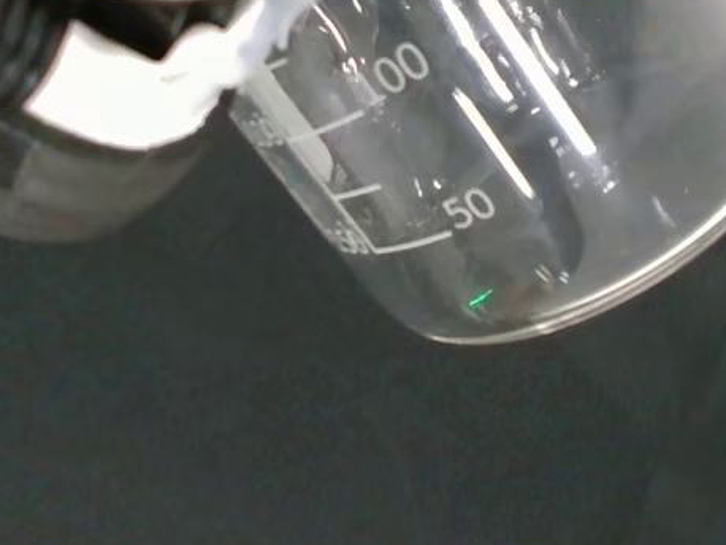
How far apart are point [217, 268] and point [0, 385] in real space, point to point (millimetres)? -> approx. 69 mm
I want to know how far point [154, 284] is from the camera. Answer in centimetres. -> approx. 28.5 cm
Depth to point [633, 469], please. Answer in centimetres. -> approx. 35.6 cm
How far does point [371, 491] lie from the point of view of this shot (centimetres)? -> approx. 31.4 cm
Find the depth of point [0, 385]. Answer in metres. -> approx. 0.269 m
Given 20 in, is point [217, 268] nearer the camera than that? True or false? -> true
